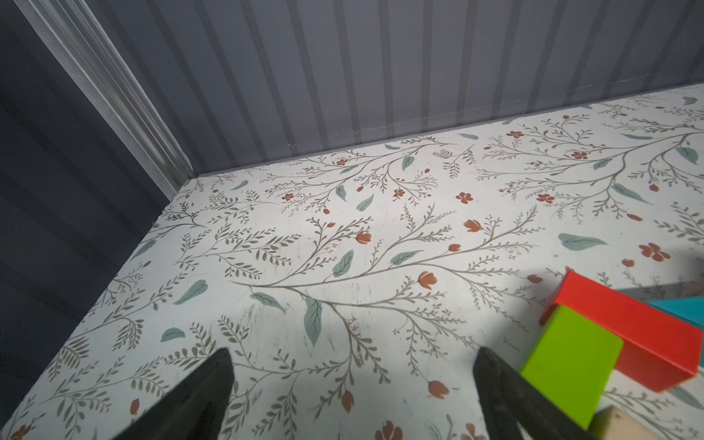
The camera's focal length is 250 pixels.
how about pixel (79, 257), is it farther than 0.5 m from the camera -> nope
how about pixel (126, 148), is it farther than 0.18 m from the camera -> yep
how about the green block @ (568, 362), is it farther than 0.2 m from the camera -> nope
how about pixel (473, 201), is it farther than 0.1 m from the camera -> yep
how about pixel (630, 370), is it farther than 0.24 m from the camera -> nope
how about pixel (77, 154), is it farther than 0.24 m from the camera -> yep
